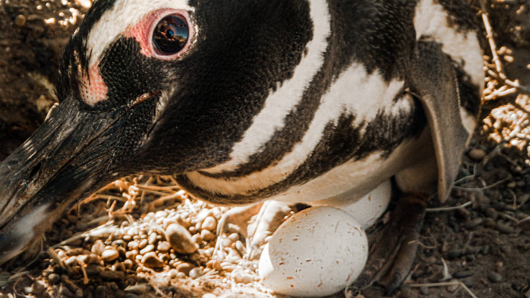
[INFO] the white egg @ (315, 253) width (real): 5.5 centimetres.
